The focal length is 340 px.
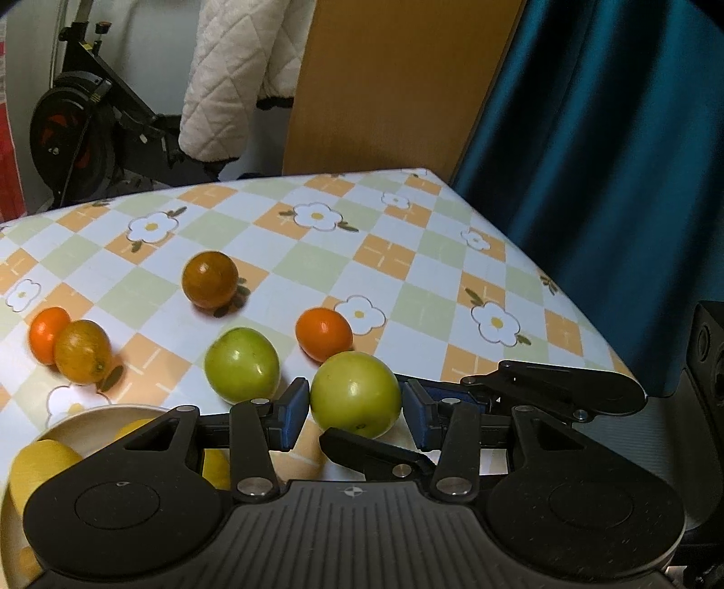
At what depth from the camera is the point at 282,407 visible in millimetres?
113

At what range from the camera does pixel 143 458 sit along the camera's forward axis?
0.203 ft

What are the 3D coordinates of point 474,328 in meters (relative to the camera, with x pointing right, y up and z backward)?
(0.112, -0.020, -0.304)

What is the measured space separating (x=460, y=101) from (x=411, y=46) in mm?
126

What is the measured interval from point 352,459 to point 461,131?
0.57 m

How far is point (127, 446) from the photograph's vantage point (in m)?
0.07

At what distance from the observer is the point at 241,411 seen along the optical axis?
0.316 feet

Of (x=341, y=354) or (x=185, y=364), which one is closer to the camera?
(x=341, y=354)

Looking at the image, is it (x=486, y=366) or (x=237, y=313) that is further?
(x=486, y=366)

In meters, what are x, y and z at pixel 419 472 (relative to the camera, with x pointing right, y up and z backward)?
(0.024, -0.061, -0.113)

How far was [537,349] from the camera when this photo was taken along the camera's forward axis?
30.6 cm

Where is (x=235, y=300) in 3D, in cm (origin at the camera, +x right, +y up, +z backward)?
(-9.6, 0.6, -26.3)

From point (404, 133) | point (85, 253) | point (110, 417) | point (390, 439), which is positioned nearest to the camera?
point (110, 417)

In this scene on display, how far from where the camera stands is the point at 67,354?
15.3 centimetres

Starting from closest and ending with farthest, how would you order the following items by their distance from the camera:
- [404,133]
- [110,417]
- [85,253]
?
[110,417] → [85,253] → [404,133]

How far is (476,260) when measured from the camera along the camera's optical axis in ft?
1.26

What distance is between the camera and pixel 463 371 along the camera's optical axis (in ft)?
0.88

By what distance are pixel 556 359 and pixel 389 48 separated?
1.629 feet

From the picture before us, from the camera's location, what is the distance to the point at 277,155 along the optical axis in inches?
42.15

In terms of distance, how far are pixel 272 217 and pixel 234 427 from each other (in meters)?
0.30

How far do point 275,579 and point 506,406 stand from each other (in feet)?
0.48

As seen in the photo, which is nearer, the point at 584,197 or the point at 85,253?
the point at 85,253

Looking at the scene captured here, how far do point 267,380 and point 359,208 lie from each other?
27.1 centimetres
